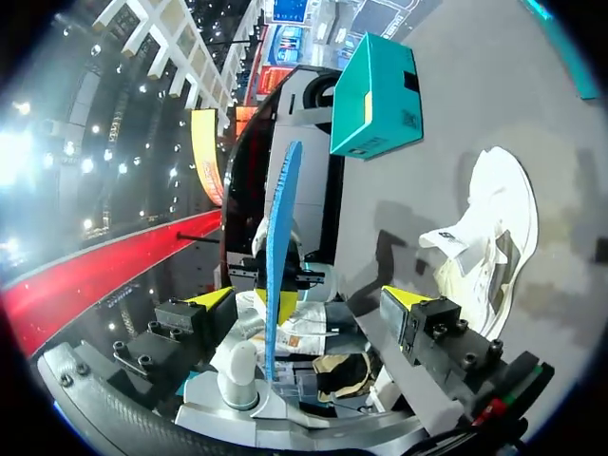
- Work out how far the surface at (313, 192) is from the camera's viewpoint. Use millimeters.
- About 2604 mm
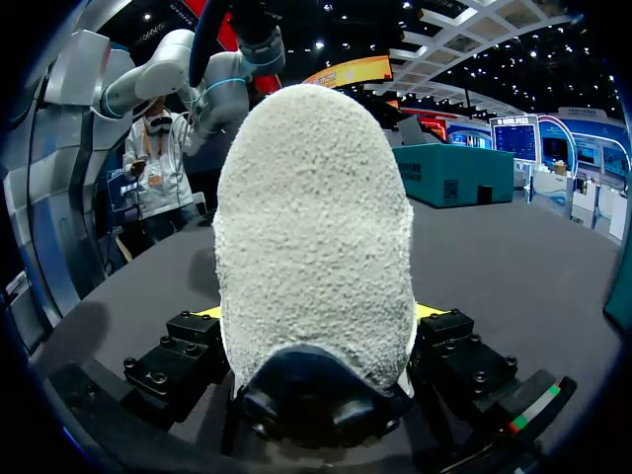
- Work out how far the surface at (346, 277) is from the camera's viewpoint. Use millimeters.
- About 54 mm
